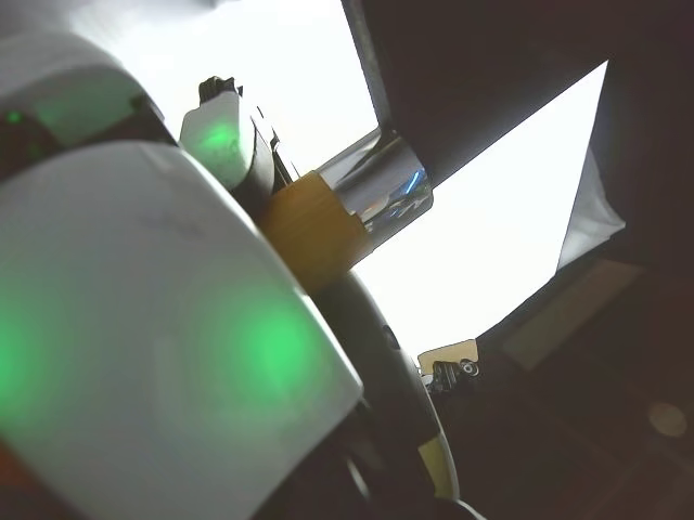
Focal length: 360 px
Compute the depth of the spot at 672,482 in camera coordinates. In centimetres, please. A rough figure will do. 149 centimetres
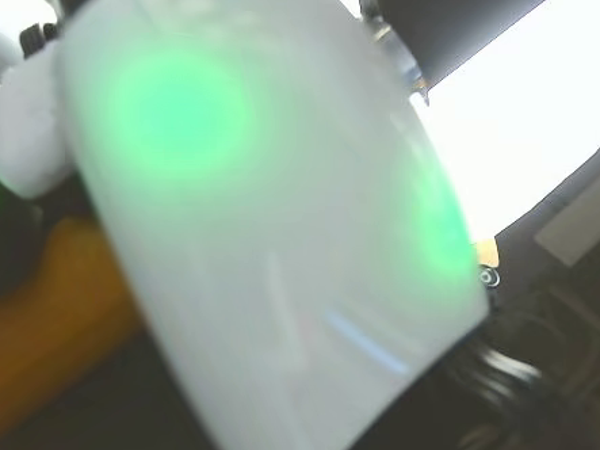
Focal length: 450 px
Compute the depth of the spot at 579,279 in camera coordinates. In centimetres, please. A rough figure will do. 174 centimetres
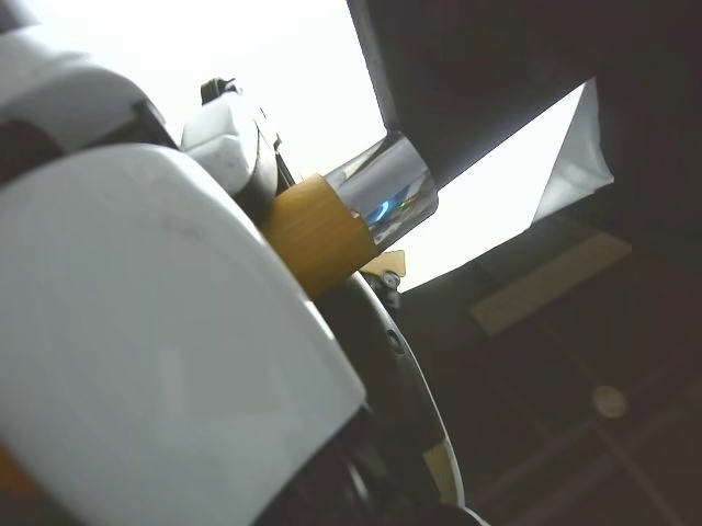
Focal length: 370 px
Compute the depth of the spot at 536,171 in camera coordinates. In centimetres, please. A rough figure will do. 57 centimetres
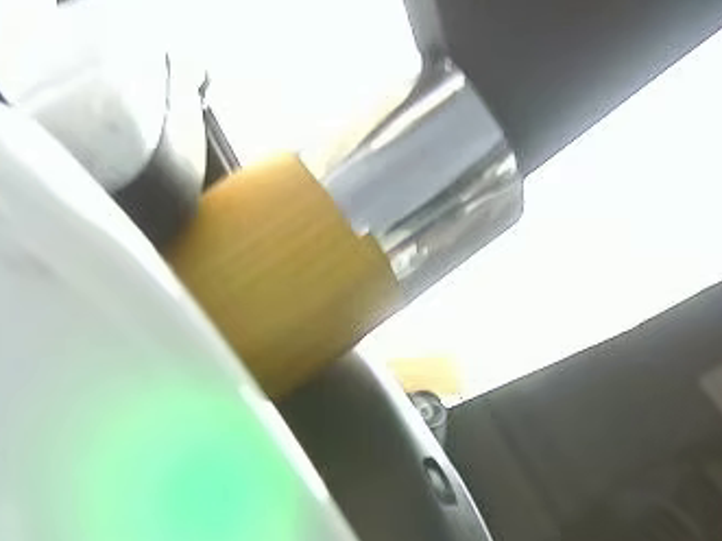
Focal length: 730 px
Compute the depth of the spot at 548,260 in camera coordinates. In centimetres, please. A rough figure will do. 57 centimetres
